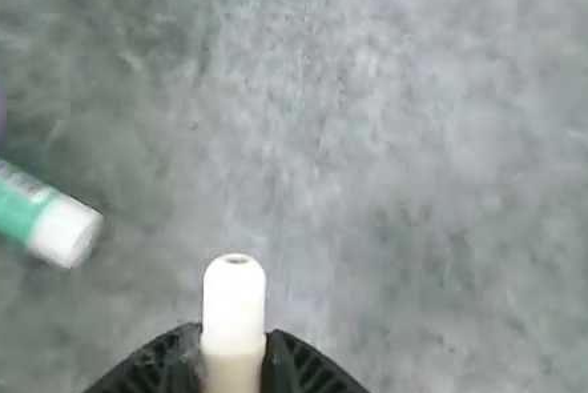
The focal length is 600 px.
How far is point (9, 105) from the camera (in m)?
0.20
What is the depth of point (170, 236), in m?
0.20
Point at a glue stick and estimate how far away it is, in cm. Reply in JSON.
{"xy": [3, 197], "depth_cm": 18.4}
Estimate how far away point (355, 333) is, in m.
0.21
